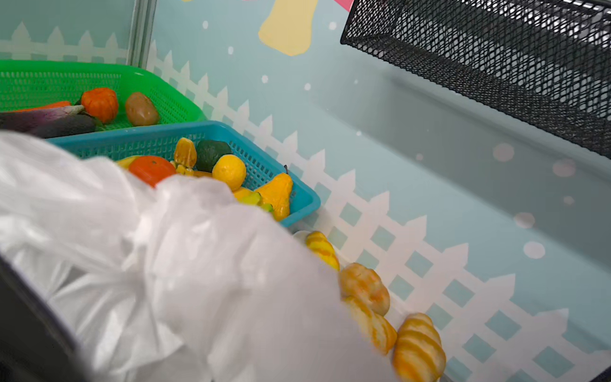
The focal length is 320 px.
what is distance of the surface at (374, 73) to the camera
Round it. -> 49 centimeters
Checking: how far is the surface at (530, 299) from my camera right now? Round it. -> 48 centimeters
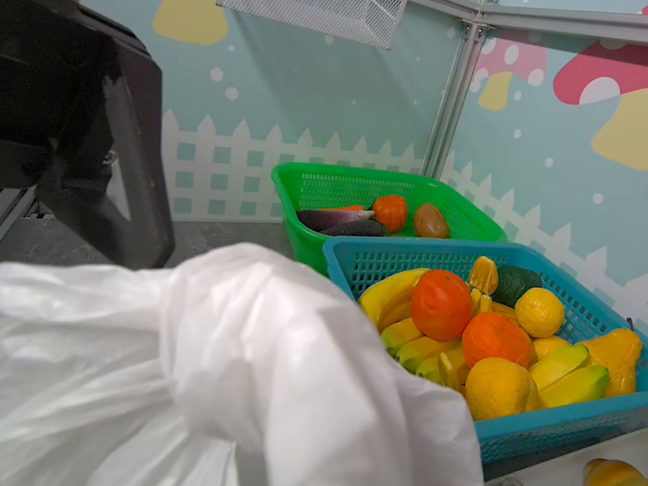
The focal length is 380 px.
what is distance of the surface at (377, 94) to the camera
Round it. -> 72 centimeters
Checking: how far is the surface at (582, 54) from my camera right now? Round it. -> 53 centimeters
